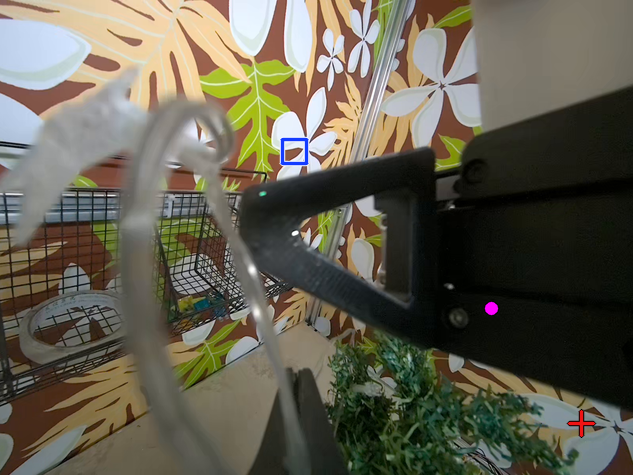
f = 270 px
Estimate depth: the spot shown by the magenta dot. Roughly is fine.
Somewhere near 9 cm.
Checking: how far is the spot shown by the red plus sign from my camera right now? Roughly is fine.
Roughly 57 cm from the viewpoint.
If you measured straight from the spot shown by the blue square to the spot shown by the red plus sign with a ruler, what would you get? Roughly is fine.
Just about 76 cm.
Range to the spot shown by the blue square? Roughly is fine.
Roughly 55 cm.
